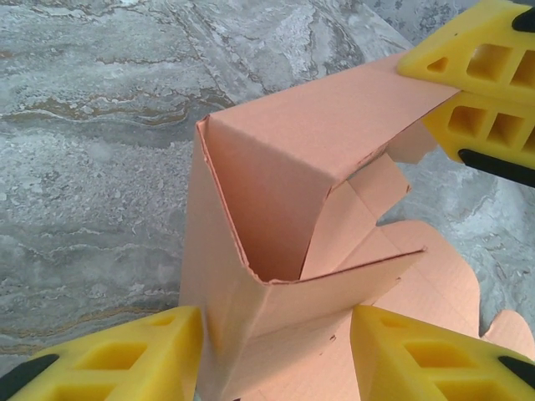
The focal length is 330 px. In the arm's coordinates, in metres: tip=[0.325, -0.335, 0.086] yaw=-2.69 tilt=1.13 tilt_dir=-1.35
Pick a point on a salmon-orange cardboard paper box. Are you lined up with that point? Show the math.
Salmon-orange cardboard paper box: pixel (296, 175)
Where the gripper would land, going straight down: (276, 324)
Error right in the image ≈ -0.017 m (measured parallel to the ground, though from here the point appears right of the landing spot)
Error up in the image ≈ 0.016 m
Image right, in the arm's axes = (cos(yaw), sin(yaw)) = (cos(-2.69), sin(-2.69)) = (-0.900, -0.436)
Image up, in the arm's axes = (-sin(yaw), cos(yaw)) = (0.436, -0.900)
Move = error right × image right + error up × image up = -0.017 × (-0.900, -0.436) + 0.016 × (0.436, -0.900) = (0.022, -0.007) m
Goal = tip + move = (0.325, -0.335) + (0.022, -0.007) = (0.347, -0.342) m
Length of the move = √(0.022² + (-0.007)²) = 0.023 m
Lined up (within 0.02 m)? 0.023 ≥ 0.02, so no
